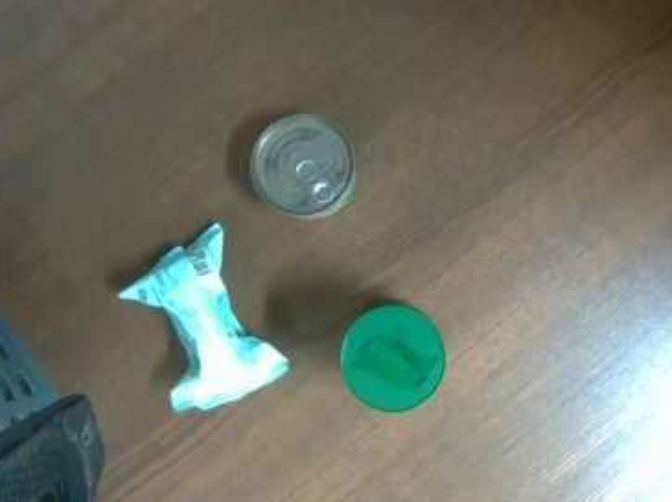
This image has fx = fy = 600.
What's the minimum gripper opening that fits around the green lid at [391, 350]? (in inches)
2.5
